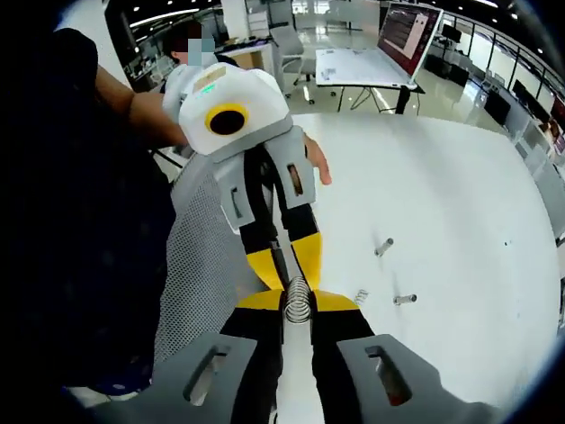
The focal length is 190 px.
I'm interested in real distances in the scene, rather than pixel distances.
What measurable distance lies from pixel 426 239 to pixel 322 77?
43.7cm

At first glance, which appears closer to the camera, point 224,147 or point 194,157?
point 224,147

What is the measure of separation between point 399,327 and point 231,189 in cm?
31.8

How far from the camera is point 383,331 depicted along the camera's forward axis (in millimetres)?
227

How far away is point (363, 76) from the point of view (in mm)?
352

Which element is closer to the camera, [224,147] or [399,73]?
[224,147]

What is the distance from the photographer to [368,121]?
0.47 metres

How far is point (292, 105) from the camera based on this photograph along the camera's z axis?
191.2 cm

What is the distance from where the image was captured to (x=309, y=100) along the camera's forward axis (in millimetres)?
1922

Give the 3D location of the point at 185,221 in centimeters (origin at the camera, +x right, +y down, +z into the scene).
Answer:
(-12.3, 1.3, 22.0)

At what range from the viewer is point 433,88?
6.718 feet

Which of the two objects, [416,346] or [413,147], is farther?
[413,147]

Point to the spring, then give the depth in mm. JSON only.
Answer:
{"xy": [300, 303], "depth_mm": 106}

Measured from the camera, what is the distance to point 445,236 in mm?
278

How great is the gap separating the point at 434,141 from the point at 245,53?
6.135 ft

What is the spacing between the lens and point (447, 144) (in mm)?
396

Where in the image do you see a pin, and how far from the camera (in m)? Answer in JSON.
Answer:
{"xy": [384, 247], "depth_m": 0.257}

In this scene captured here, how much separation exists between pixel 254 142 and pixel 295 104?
2.13 meters

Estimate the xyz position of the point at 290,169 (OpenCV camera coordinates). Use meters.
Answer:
(0.006, -0.032, 0.143)
